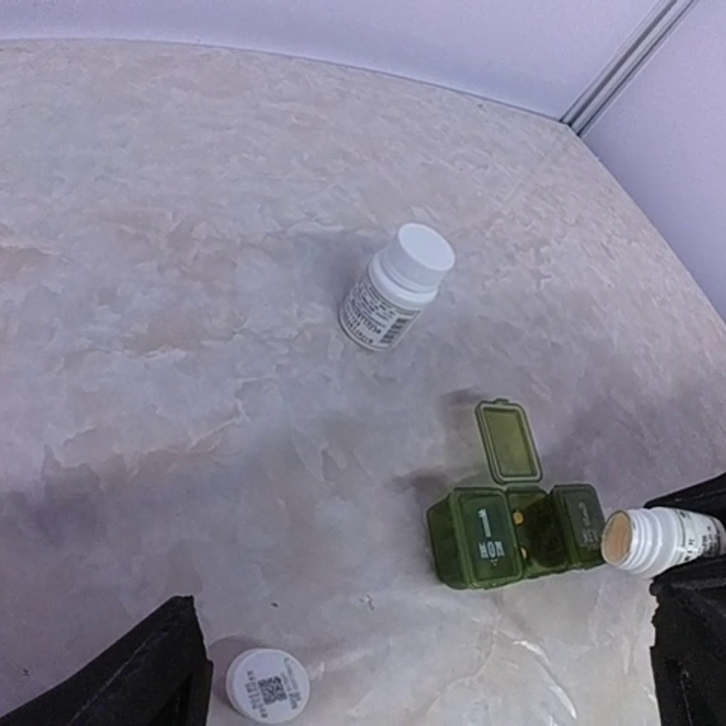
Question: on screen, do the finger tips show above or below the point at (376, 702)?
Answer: In the image, the finger tips are above the point at (376, 702).

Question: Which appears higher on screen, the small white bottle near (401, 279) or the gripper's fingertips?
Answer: The small white bottle near (401, 279) is higher in the image.

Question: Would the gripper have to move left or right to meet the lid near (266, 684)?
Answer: Easy: left.

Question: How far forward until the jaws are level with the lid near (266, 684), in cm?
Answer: Roughly 2.1 cm ahead of the tips.

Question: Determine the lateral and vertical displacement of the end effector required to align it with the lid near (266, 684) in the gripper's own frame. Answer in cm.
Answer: You'd move 5.0 cm to the left and 6.5 cm down.

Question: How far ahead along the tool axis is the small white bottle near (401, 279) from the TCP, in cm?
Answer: 15.7 cm.

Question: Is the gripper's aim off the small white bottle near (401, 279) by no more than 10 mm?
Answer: No.

